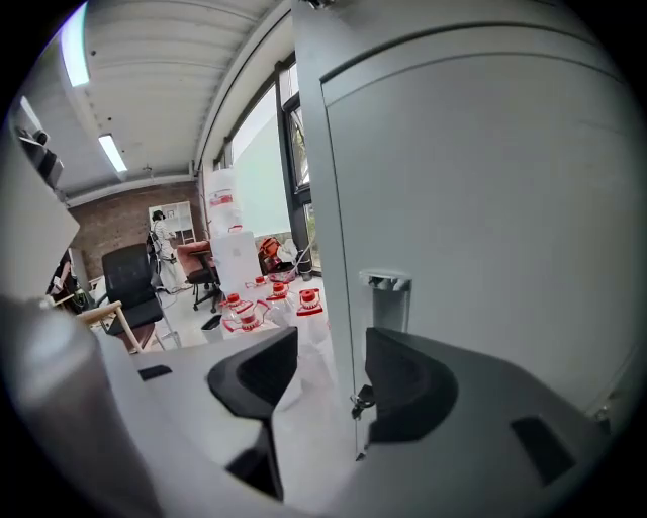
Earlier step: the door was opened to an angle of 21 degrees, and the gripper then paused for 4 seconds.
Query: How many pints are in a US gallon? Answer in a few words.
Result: 8 pints
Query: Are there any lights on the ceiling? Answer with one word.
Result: Yes
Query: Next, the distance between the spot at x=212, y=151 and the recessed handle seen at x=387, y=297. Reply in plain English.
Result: The straight-line distance between the spot at x=212, y=151 and the recessed handle seen at x=387, y=297 is 3928 mm.
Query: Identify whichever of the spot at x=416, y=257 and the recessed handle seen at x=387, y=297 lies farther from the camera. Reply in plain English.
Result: Given the spot at x=416, y=257 and the recessed handle seen at x=387, y=297, the farther one from the lens is the recessed handle seen at x=387, y=297.
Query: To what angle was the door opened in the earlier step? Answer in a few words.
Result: 21 degrees
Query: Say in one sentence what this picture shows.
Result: A gripper with two dark fingertips is in front of a pale grey cabinet door, with an office-like room containing chairs and large clear bottles behind it.
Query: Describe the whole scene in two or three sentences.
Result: A wide-angle view shows a gripper's two dark fingertips close to a light grey door with a handle set into it. To the left, the room opens up to show office chairs, large clear bottles with red tops on the floor, and tall windows. There is a brick wall at the back and bright strip lights on the white ceiling.
